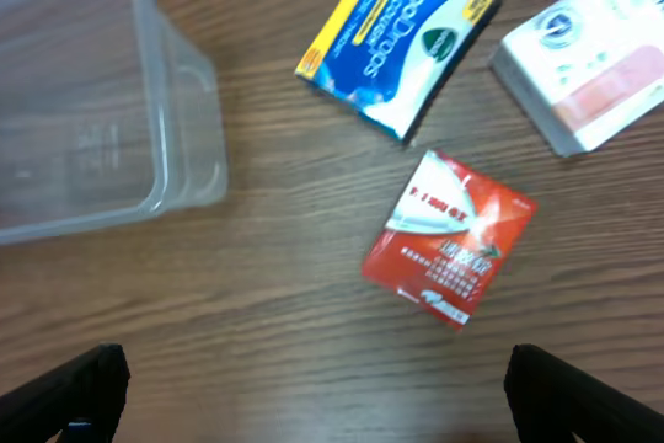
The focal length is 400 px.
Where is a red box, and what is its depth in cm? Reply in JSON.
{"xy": [460, 217], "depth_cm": 23.2}
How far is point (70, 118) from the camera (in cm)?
32.8
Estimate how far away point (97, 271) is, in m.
0.327
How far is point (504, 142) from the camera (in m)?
0.254
